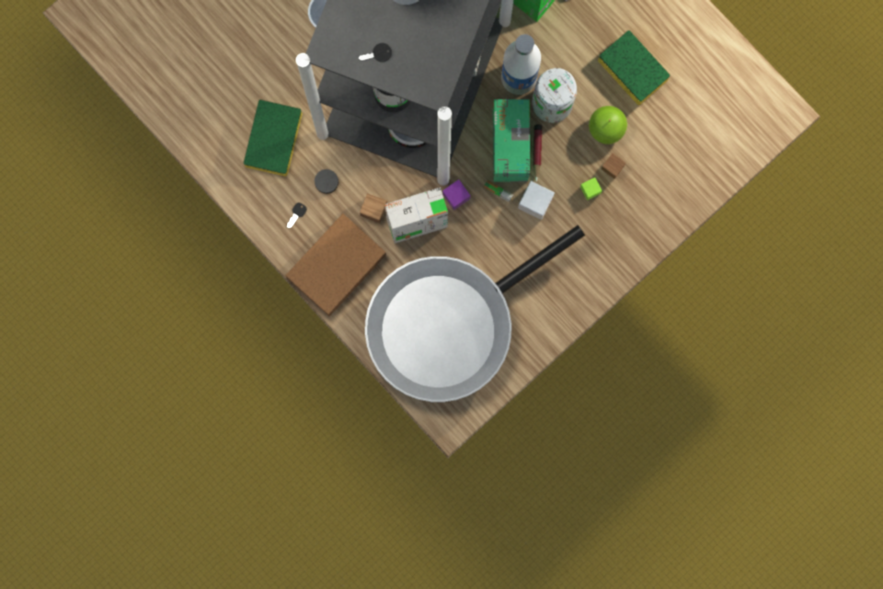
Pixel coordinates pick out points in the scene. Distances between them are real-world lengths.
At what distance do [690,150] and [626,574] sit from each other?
1.028 metres

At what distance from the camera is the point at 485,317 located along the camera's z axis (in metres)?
3.429

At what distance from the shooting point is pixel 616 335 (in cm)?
417.5

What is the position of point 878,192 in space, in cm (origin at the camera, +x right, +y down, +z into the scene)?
(89.3, -20.7, 421.4)

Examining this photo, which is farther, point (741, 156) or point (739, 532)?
point (739, 532)

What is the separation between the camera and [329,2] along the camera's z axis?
2.966 metres

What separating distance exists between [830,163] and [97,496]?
5.351 feet

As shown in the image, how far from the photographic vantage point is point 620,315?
4180 mm

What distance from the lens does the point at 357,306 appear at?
3.435m

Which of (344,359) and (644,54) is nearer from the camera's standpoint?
(644,54)

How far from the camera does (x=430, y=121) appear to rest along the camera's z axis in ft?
10.518

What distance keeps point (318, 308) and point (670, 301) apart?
1.005 metres

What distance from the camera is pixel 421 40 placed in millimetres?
2959

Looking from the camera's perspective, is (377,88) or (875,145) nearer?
(377,88)

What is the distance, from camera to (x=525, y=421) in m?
4.153

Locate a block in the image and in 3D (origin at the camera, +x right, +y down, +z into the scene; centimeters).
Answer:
(372,208), at (-11.4, -14.2, 342.1)

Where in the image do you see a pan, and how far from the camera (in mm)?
(445,323), 3428 mm

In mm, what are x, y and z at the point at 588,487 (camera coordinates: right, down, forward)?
(294, 386, 4136)

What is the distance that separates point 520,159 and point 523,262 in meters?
0.169
